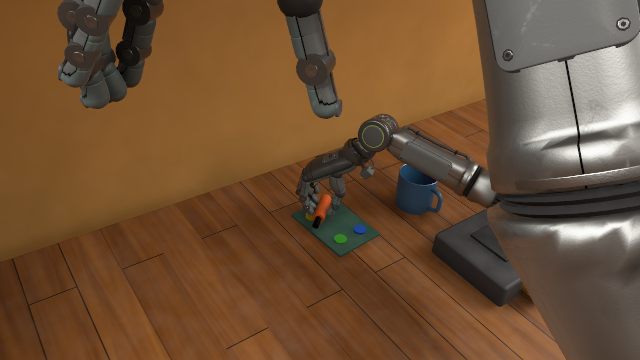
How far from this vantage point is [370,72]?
1.752 meters

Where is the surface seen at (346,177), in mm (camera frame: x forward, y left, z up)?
(1413, -72, 7)

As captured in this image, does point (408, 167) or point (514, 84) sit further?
point (408, 167)

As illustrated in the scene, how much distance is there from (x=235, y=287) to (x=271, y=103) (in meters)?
0.675

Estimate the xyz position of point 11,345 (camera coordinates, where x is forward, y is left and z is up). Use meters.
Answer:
(0.923, 0.551, -0.296)

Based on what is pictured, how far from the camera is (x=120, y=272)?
1080mm

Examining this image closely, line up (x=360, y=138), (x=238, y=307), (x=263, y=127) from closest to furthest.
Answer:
(x=238, y=307)
(x=360, y=138)
(x=263, y=127)

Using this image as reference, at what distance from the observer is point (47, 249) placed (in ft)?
3.677

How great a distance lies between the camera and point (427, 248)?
3.940ft

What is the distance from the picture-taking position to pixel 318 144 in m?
1.782

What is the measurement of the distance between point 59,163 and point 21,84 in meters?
0.220

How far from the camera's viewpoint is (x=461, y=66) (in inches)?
80.31

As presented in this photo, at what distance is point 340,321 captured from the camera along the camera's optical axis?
1.013 m

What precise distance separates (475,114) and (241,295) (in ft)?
3.591

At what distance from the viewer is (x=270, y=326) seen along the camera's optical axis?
0.993 meters

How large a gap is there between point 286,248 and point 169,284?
26.4cm

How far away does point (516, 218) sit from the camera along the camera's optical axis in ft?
0.638

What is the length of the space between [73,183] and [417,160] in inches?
34.16

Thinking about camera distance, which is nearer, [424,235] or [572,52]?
[572,52]

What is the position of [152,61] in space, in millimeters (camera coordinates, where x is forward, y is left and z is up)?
(1275, 413, 292)

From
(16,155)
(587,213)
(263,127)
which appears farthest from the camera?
(263,127)

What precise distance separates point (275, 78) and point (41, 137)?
642 mm

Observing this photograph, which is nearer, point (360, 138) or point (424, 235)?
point (360, 138)
